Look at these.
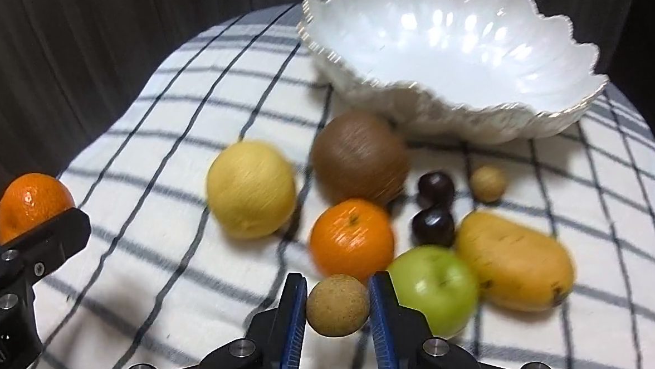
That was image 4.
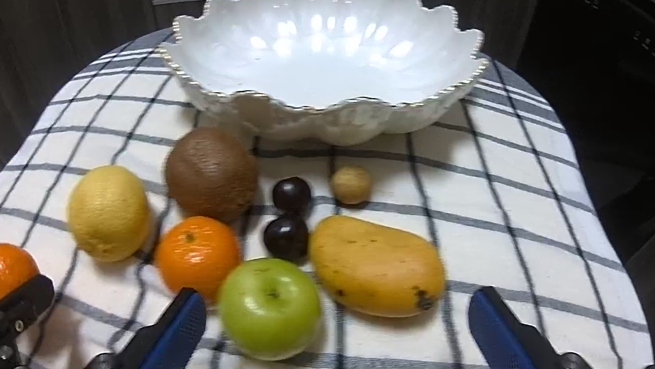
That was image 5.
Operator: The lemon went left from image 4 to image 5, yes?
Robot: yes
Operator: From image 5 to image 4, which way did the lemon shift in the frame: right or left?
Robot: right
